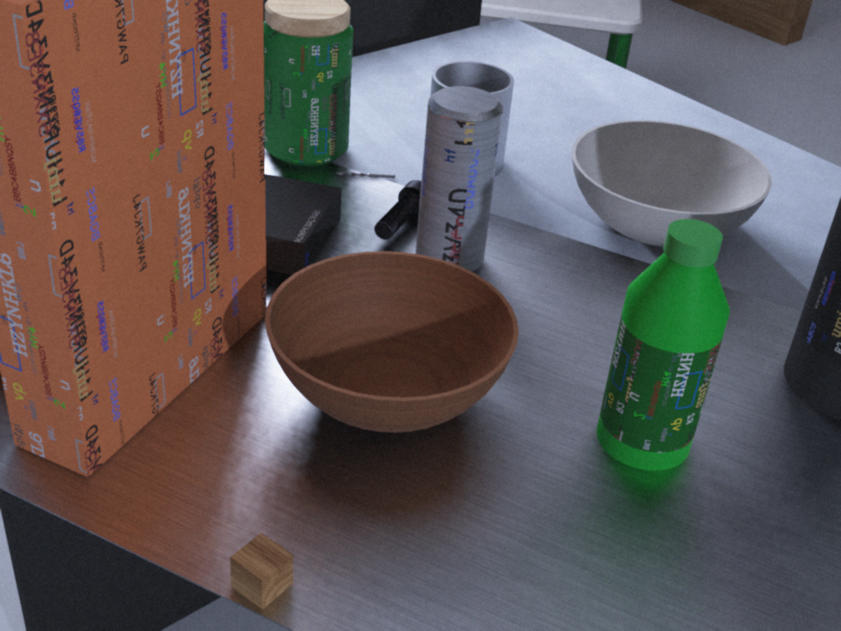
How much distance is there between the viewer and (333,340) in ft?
2.40

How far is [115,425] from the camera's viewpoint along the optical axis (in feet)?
2.09

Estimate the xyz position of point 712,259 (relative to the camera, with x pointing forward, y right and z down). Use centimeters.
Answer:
(60.1, 16.0, -3.1)

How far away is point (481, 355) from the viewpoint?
71.1 centimetres

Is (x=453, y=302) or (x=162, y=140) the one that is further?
(x=453, y=302)

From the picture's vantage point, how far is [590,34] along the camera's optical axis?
352.8 cm

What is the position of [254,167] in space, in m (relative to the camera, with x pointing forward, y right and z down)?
(0.690, -0.105, -0.094)

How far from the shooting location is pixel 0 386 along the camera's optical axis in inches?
27.09

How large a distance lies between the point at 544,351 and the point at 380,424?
0.17 metres

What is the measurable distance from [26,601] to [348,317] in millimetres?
802

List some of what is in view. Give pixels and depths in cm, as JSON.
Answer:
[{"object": "bowl", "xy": [666, 177], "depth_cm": 95.3}, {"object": "block", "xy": [261, 571], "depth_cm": 55.3}]

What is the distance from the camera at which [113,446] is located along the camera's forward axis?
64.3cm

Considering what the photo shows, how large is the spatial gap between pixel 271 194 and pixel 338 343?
17.4 centimetres

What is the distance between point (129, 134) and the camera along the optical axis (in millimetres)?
564

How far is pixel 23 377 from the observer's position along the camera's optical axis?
60.7cm

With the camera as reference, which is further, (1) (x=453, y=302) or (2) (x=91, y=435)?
(1) (x=453, y=302)

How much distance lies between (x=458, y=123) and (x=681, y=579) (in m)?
0.34

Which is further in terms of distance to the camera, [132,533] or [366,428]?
[366,428]
